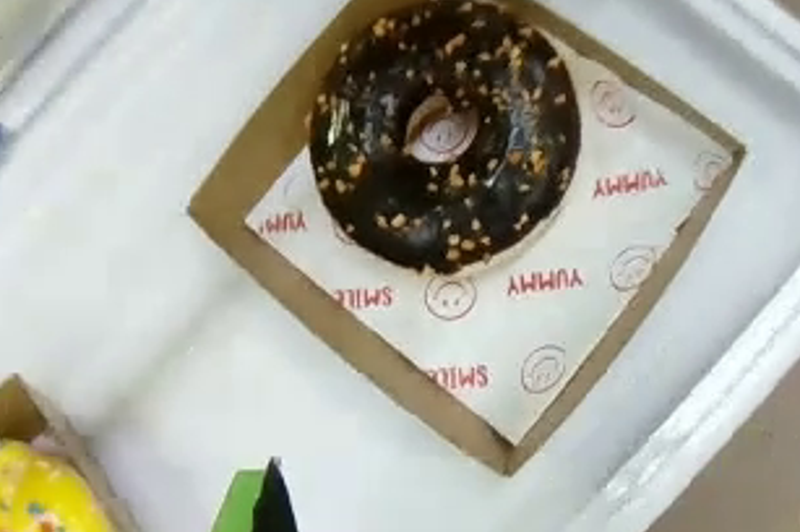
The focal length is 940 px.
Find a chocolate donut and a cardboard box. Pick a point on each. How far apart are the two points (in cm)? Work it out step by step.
Chocolate donut: pixel (433, 58), depth ~ 30.6 cm
Cardboard box: pixel (272, 139), depth ~ 32.7 cm
Difference in the image plane ~ 6.5 cm
Depth difference = 32.7 - 30.6 = 2.1 cm
Distance = sqrt(difference in the image plane**2 + depth difference**2) = sqrt(6.5**2 + 2.1**2) = 6.8 cm
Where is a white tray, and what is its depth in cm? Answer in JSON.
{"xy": [69, 275], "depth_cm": 34.2}
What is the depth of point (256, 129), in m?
0.319
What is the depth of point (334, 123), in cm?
31.2
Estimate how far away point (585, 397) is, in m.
0.309
